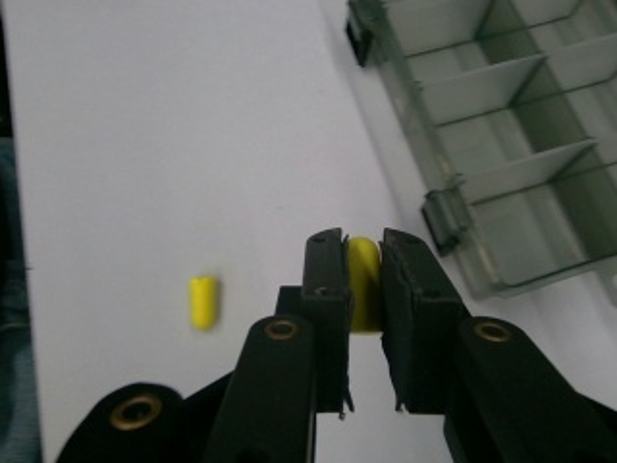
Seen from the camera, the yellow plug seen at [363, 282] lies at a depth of 9.1 cm.
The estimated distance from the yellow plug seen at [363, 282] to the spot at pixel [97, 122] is 21.2 cm.
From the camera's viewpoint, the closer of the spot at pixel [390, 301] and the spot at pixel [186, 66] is the spot at pixel [390, 301].
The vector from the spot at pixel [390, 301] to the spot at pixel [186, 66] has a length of 22.0 cm.
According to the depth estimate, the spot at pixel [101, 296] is 20.9 cm from the camera.
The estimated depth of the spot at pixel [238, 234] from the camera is 21.5 cm.
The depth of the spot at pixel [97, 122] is 24.0 cm.
